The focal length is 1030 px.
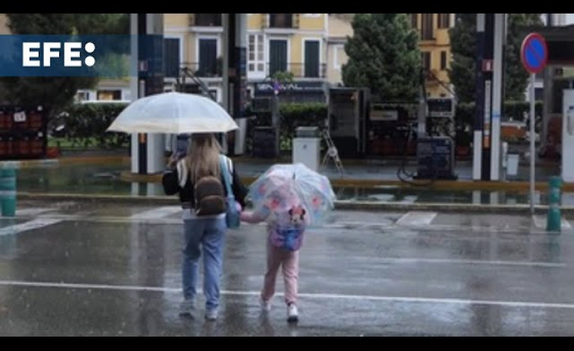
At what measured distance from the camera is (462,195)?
2048cm

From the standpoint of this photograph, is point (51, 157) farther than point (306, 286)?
Yes

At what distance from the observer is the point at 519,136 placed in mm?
32281

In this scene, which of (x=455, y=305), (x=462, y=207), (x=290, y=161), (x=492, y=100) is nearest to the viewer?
(x=455, y=305)

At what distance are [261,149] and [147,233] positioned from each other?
1352 cm

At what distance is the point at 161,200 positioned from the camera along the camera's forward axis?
1923 cm

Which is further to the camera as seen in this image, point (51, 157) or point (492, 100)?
point (51, 157)

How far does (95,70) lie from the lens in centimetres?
3288

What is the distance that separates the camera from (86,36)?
32.2 m

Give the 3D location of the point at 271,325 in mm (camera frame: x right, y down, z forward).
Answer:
(-130, 1284, 8805)

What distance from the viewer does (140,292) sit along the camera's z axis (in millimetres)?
10273

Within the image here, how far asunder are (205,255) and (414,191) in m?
12.6

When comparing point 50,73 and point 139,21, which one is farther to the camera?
point 50,73

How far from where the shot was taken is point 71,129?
32.5 m

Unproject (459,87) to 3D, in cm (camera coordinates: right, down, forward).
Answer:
(835, -427, 4994)

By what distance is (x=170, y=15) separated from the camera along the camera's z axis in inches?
2702

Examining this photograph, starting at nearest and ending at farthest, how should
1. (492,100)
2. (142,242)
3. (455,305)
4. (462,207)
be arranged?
(455,305) → (142,242) → (462,207) → (492,100)

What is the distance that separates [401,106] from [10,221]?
585 inches

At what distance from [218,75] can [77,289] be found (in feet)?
184

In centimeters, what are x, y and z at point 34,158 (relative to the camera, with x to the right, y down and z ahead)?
(-675, -45, 2753)

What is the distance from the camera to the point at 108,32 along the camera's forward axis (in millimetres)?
33656

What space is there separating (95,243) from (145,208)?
475 centimetres

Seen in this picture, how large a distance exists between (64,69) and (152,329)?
23002mm
